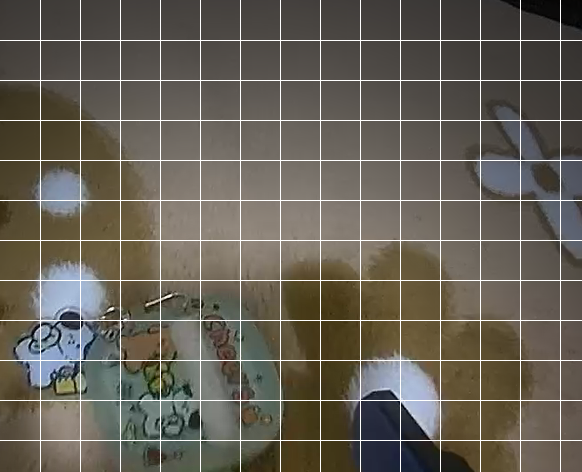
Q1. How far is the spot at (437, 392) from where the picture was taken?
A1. The spot at (437, 392) appears at a camera distance of 186 mm.

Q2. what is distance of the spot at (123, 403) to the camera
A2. The z-distance from the camera to the spot at (123, 403) is 143 mm.

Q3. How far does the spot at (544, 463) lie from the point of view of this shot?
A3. By my estimate, the spot at (544, 463) is 181 mm from the camera.

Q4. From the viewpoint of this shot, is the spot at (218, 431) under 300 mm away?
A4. yes

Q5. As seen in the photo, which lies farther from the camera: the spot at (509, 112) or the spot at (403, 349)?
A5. Of the spot at (509, 112) and the spot at (403, 349), the one sitting further away is the spot at (509, 112).

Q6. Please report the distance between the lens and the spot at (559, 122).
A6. From where the picture was taken, the spot at (559, 122) is about 283 mm away.

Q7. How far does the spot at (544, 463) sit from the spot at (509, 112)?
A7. The spot at (509, 112) and the spot at (544, 463) sit about 177 mm from each other.

